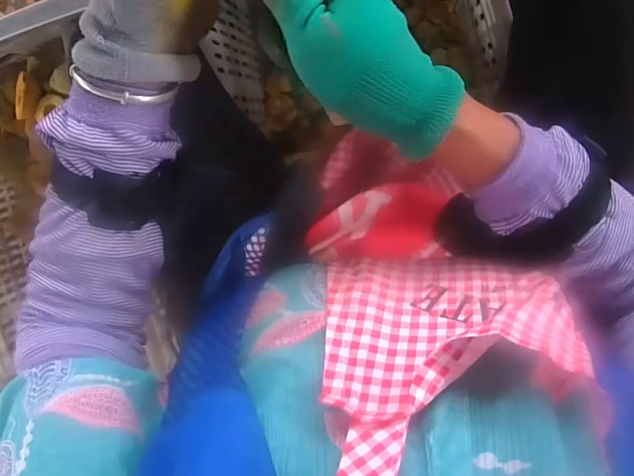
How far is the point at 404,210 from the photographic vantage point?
39.6 centimetres

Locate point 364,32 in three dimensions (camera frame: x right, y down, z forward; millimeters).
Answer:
(22, -88, 205)

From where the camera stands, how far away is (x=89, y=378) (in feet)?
0.822

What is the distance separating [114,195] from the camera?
0.277 metres

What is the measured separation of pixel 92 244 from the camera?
10.98 inches

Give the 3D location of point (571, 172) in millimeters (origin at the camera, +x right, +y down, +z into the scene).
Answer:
(138, -31, 243)

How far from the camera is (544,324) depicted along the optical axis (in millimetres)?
209

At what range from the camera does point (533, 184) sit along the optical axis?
0.240 m

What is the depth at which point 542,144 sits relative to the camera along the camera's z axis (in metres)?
0.241

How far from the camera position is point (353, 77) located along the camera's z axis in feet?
0.696

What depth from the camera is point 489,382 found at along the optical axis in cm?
22.1

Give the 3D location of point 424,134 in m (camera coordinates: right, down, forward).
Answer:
(0.050, -0.047, 0.226)
